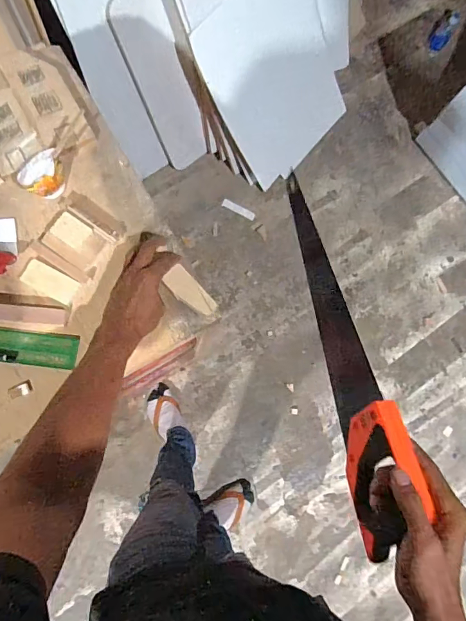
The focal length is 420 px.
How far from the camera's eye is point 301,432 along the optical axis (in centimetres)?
136.5

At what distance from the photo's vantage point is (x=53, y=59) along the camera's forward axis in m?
0.664

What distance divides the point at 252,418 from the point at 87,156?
97.5cm

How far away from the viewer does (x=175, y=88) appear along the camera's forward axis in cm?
128.3

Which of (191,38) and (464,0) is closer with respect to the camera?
(191,38)

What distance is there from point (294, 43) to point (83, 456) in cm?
146.3

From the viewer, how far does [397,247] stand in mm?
1513

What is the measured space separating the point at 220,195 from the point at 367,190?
1.735 feet

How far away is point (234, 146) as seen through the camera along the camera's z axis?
4.495ft

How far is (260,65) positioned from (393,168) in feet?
1.943

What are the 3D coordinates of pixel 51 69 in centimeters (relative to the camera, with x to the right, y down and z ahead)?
(-28.0, -37.0, 64.2)

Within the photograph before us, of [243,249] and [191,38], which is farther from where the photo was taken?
[243,249]

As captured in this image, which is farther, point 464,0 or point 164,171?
point 464,0

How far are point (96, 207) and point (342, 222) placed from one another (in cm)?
107.7

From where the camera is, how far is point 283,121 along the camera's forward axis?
1.467 m

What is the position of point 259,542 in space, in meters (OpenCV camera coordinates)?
(0.084, 0.723, 1.298)

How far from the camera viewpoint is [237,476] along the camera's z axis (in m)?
1.316

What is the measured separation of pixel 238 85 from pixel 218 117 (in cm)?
11.7

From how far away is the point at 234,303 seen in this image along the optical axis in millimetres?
1432

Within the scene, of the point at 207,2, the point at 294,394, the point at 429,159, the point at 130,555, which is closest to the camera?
the point at 130,555

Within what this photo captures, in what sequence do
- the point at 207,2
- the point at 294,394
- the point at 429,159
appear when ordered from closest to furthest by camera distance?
the point at 207,2, the point at 294,394, the point at 429,159

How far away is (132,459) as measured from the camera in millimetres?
1312

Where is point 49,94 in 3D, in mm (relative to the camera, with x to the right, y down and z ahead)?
(-280, -327, 633)
